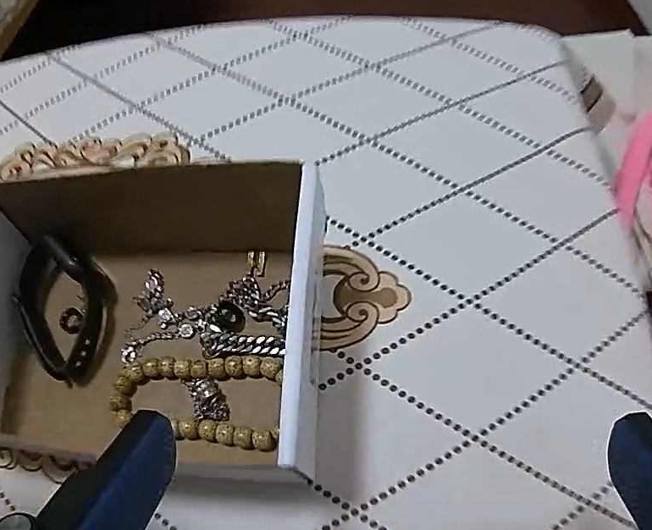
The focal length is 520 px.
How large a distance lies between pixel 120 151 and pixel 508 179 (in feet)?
0.783

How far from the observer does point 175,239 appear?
10.14 inches

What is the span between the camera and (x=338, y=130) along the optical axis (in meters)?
0.304

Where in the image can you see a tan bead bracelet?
(201, 395)

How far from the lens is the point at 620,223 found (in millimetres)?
262

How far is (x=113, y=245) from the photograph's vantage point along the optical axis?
0.264 metres

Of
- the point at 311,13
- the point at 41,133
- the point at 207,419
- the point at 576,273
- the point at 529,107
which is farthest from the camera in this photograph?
the point at 311,13

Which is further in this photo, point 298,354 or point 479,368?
point 479,368

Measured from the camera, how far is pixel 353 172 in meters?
0.289

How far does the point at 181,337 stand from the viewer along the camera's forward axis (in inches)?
9.74

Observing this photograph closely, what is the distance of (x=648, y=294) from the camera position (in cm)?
55.5

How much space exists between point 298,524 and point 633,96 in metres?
0.712

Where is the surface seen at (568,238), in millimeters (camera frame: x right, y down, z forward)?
(130, -15, 259)

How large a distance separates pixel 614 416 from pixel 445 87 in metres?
0.223

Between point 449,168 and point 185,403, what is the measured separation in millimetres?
188

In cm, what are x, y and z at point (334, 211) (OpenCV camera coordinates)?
(0.4, -2.9, 27.8)

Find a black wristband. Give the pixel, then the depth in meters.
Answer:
(65,315), 0.256 meters

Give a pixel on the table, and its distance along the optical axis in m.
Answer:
(438, 201), 0.276 m

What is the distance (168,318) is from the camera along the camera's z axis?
0.252 metres
